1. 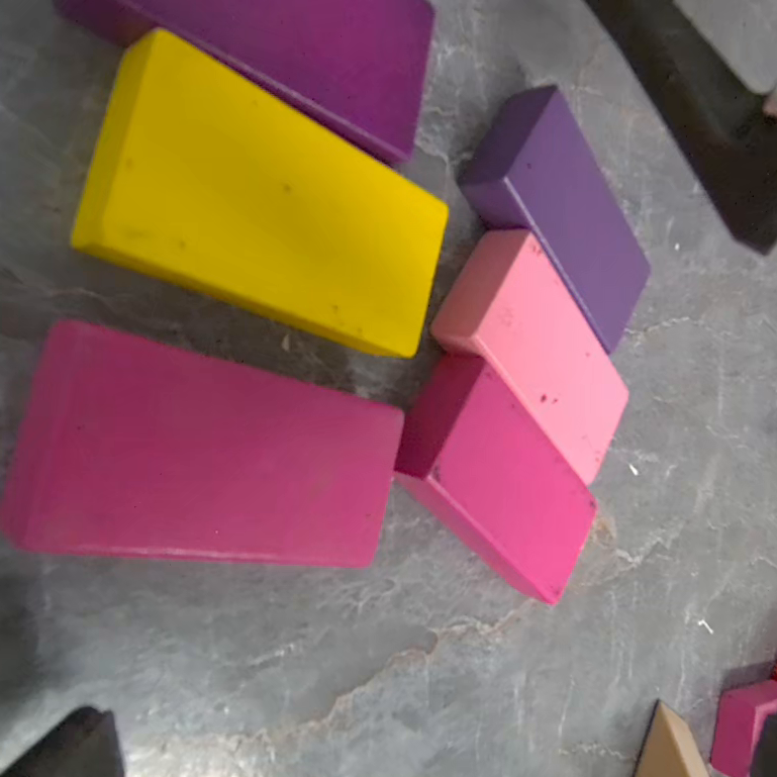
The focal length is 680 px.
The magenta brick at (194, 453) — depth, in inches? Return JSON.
{"result_in": 4.0}

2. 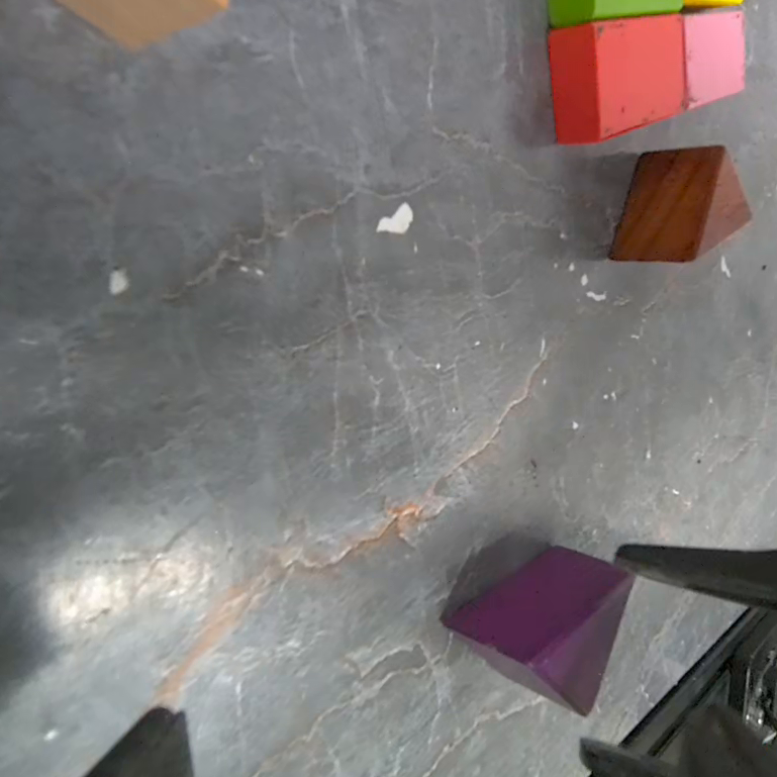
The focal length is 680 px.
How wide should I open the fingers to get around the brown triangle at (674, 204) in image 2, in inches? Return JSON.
{"result_in": 1.7}

